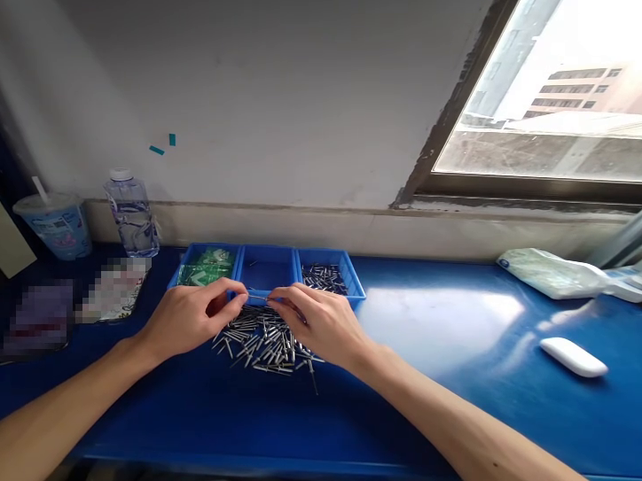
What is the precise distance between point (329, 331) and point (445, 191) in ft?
1.514

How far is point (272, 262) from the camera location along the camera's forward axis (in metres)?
0.520

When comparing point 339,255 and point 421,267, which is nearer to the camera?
point 339,255

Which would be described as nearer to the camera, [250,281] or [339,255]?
[250,281]

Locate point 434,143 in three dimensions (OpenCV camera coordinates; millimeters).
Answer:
(184, -215, 493)

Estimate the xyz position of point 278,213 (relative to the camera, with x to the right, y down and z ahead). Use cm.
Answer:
(-8.4, -6.8, 53.3)

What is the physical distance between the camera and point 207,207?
1.630 ft

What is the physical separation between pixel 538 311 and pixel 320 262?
365mm

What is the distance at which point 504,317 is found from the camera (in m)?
0.532

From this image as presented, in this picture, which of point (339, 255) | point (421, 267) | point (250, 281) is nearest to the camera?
point (250, 281)

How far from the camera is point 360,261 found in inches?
24.77

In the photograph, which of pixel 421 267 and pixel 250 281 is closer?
pixel 250 281

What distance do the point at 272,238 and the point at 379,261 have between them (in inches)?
9.44

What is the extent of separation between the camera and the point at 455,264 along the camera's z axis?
26.73 inches

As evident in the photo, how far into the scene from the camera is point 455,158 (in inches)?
22.12

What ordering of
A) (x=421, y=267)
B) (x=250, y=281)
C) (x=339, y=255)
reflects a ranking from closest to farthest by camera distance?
1. (x=250, y=281)
2. (x=339, y=255)
3. (x=421, y=267)

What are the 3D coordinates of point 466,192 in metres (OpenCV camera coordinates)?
(0.290, -0.134, 0.639)

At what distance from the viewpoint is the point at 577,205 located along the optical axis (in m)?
0.654

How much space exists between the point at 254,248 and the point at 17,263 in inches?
18.08

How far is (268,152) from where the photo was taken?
0.455 m

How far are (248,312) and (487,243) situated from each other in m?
0.550

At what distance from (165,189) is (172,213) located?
6.5 centimetres

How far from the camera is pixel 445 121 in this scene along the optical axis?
0.466 meters
